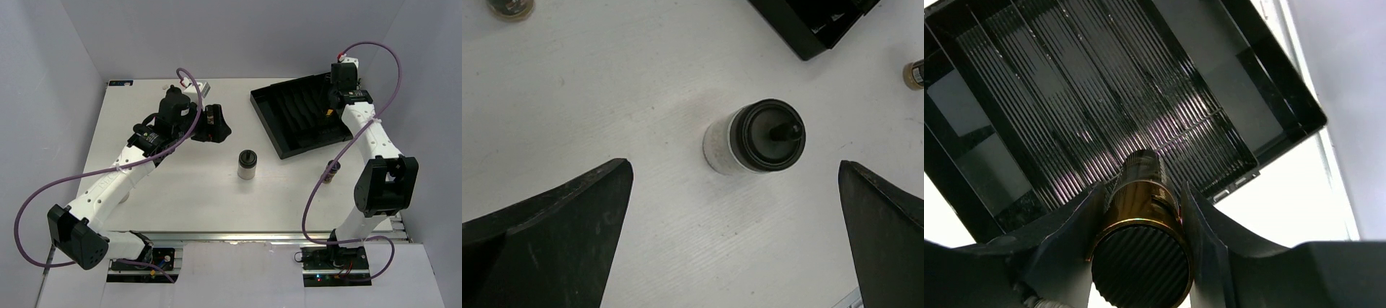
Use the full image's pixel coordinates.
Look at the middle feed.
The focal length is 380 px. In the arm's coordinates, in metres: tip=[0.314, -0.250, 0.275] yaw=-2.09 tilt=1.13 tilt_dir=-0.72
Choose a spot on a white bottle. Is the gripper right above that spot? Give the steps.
White bottle: at (754, 137)
Where the gripper would land: (642, 190)
Error right in the picture ≈ 0.072 m
Error up in the picture ≈ 0.041 m
Picture right, in the arm's axes = (cos(yaw), sin(yaw)) = (cos(-2.09), sin(-2.09)) = (-0.496, -0.868)
Picture up, in the arm's axes = (-sin(yaw), cos(yaw)) = (0.868, -0.496)
Move = error right * picture right + error up * picture up = 0.072 * (-0.496, -0.868) + 0.041 * (0.868, -0.496) = (0.000, -0.083) m
Goal = tip + move = (0.314, -0.250) + (0.000, -0.083) = (0.314, -0.333) m
Length of the move = sqrt(0.000^2 + (-0.083)^2) = 0.083 m
Lined up (within 0.02 m)? 0.083 >= 0.02, so no
